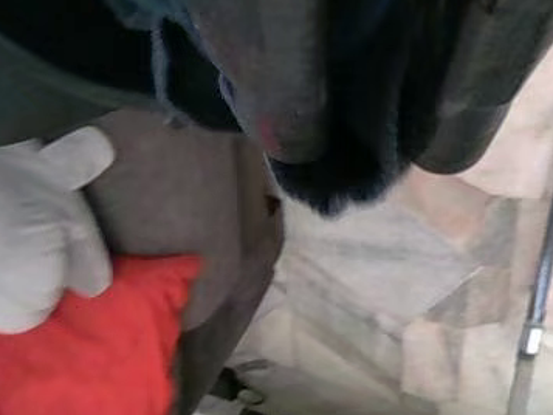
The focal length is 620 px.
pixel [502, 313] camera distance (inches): 44.9
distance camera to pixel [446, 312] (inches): 47.4
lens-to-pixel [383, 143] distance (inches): 3.2
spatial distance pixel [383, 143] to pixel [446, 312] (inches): 46.8
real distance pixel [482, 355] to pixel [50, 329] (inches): 32.7
